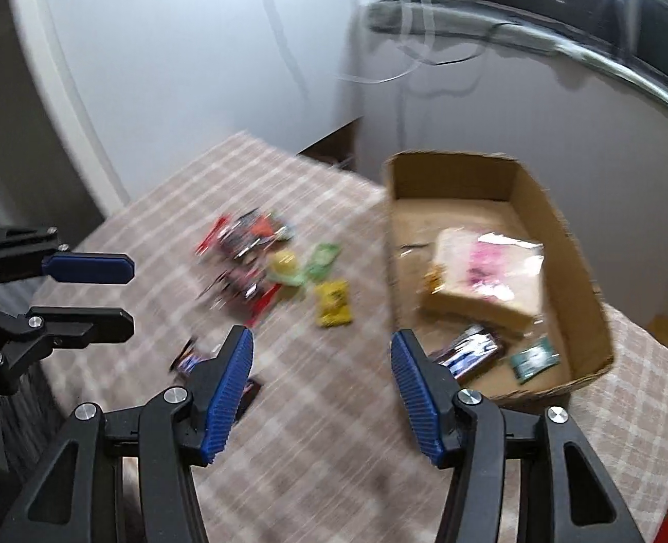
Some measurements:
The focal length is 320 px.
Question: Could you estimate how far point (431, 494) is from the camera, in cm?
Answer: Maybe 17.5 cm.

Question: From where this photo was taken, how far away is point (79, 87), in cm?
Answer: The camera is 26.7 cm from point (79, 87).

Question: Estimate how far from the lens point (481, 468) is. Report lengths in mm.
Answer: About 53 mm from the camera.

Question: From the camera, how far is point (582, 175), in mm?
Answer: Roughly 470 mm.

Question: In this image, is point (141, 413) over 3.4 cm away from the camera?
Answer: Yep

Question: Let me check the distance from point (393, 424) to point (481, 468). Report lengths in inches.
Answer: Looks like 6.9 in.

